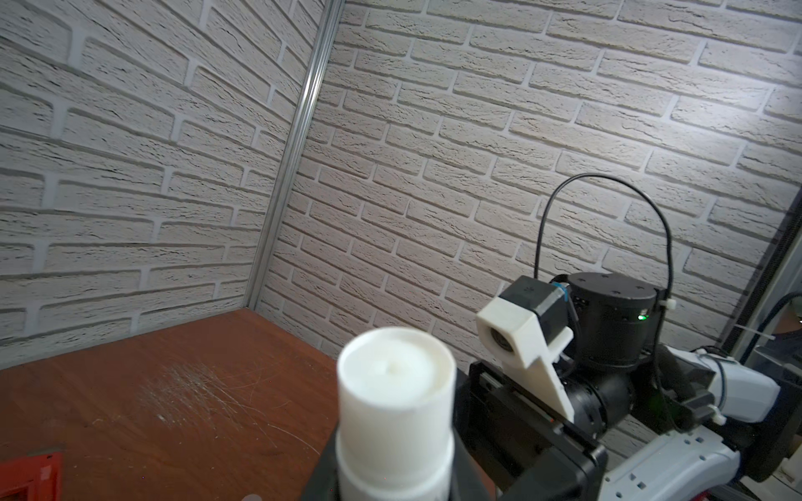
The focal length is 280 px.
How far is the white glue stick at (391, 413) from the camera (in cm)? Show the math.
True size ≈ 2.4 cm
Endpoints: (339, 413), (452, 415)
Size in pixels = √((452 − 339)² + (415 − 413)²) = 113 px
Distance from the camera = focal length × true size / size in pixels = 280 × 2.4 / 113 = 5.9 cm
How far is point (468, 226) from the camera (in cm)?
64.6
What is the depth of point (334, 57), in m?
0.730
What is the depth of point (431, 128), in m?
0.657
